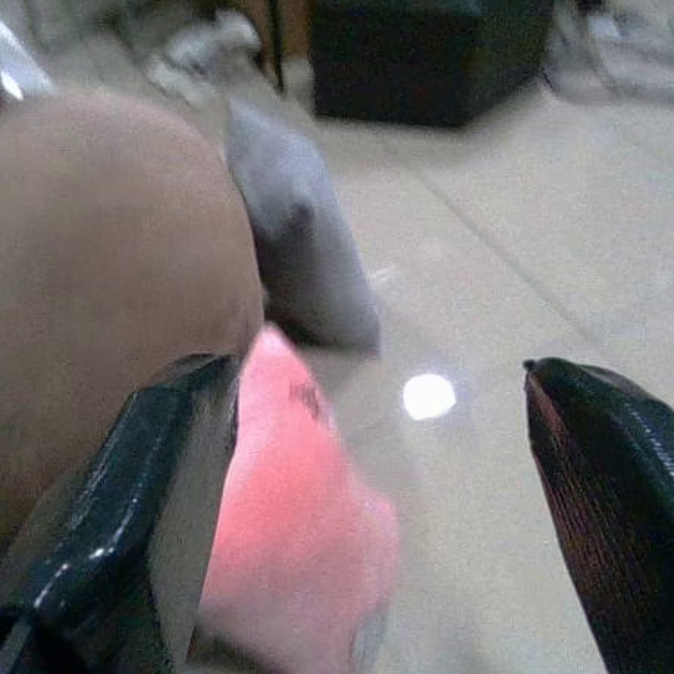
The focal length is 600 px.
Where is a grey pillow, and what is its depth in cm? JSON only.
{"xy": [320, 300], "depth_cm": 87.9}
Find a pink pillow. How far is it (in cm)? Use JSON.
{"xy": [301, 577], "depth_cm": 55.4}
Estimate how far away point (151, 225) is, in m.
0.638
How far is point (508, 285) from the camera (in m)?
1.110
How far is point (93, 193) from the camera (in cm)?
66.5
